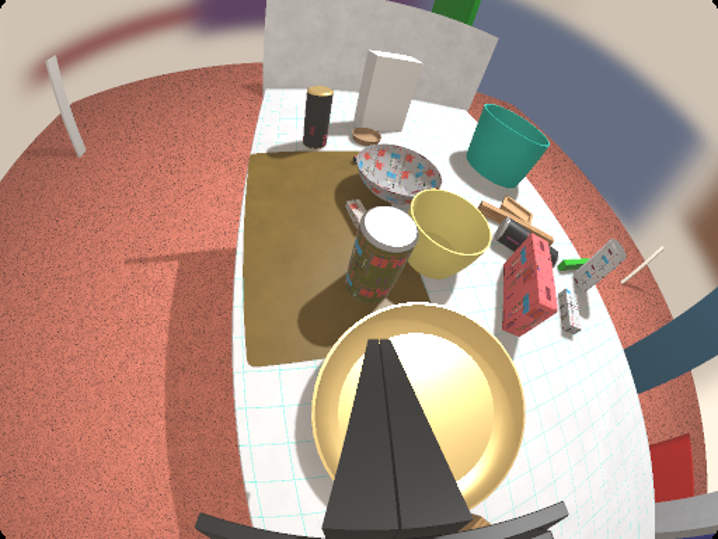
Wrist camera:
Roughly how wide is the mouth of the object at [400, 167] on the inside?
around 15.5 cm

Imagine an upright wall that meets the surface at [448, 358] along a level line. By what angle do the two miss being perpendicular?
around 0 deg

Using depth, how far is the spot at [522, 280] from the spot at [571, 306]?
around 16.2 cm

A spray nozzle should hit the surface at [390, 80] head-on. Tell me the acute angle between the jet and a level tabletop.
around 0 deg

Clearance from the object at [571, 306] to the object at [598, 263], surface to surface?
around 6.0 cm

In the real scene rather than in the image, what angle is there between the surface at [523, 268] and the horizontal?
around 90 deg

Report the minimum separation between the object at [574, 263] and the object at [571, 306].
around 6.9 cm

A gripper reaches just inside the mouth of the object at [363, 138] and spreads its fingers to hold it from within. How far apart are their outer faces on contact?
around 6.8 cm

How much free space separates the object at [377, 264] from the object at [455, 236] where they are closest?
around 3.0 cm

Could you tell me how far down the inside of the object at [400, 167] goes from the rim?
around 5.9 cm

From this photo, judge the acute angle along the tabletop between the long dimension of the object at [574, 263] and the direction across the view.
around 11 deg

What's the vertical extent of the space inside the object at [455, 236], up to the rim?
around 8.2 cm

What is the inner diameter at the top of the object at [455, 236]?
around 12.4 cm

